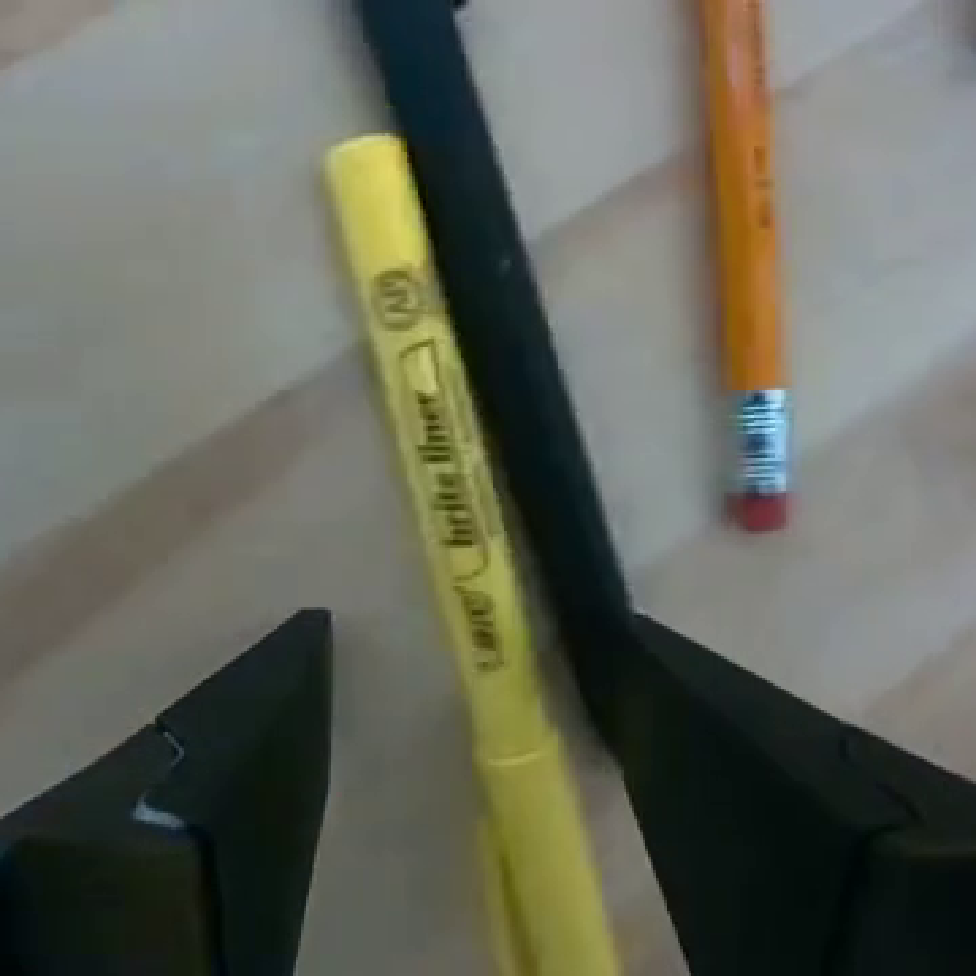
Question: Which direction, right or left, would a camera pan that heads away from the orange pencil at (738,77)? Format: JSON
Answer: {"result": "left"}

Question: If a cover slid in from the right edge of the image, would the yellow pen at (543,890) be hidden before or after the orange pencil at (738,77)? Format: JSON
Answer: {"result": "after"}

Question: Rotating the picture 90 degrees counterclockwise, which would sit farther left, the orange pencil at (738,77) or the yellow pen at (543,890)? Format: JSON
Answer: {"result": "the orange pencil"}

